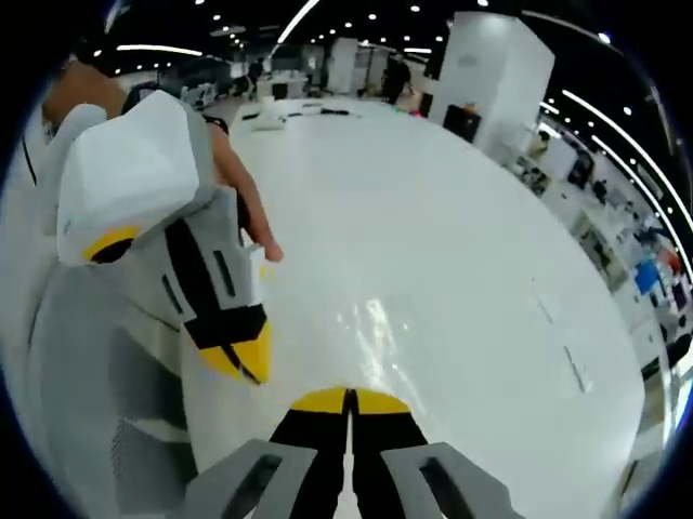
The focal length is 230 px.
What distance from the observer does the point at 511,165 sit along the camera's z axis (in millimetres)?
1951

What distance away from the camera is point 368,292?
0.953 ft

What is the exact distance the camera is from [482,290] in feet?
1.053

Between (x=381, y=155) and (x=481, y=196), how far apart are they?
30.9 centimetres

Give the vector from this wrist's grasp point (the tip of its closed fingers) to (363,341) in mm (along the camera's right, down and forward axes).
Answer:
(6, 18, 121)

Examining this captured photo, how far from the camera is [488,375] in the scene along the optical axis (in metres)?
0.233

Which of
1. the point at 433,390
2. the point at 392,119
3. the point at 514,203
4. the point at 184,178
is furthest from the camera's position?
the point at 392,119

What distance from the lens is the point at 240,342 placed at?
0.423 feet

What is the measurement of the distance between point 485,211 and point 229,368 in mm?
602

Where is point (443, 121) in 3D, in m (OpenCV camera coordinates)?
(1.039, -1.676, 1.916)

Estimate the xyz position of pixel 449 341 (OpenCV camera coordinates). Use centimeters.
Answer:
(12.9, 8.3, 26.1)

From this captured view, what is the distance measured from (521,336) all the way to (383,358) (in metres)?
0.236

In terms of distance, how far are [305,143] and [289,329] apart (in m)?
0.565

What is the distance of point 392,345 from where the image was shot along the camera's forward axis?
250 millimetres

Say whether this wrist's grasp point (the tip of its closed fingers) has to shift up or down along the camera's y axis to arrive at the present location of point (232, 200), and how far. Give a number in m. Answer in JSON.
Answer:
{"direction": "up", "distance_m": 0.092}

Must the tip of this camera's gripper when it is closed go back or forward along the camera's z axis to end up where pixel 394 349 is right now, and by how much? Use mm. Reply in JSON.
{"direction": "forward", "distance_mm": 119}

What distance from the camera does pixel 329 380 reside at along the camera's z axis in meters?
0.217

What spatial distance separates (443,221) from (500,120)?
232.7cm

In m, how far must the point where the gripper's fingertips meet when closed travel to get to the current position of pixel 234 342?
0.084

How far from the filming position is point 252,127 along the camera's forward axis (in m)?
0.664

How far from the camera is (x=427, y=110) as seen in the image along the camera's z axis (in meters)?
2.231

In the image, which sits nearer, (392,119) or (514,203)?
(514,203)

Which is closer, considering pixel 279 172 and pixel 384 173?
pixel 279 172

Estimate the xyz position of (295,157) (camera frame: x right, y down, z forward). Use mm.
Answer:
(-132, -298, 510)

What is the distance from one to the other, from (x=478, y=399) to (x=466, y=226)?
0.339 metres

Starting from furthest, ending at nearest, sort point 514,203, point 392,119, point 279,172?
point 392,119, point 514,203, point 279,172

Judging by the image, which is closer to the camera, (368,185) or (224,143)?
(224,143)
